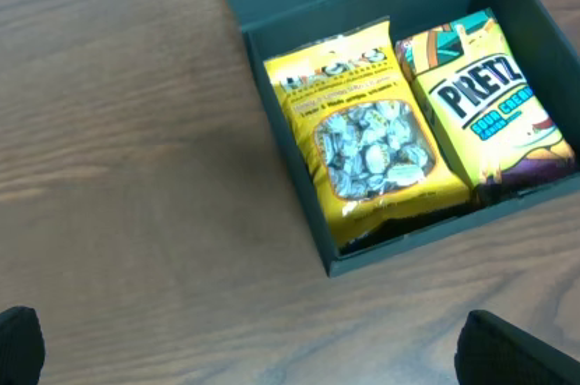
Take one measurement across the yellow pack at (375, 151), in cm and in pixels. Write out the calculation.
Actual size ≈ 15.7 cm
Edge pixels: (330, 39), (402, 217)
Apparent size = √((402 − 330)² + (217 − 39)²) = 192 px
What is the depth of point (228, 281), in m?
0.359
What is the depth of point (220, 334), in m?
0.348
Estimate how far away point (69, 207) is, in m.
0.400
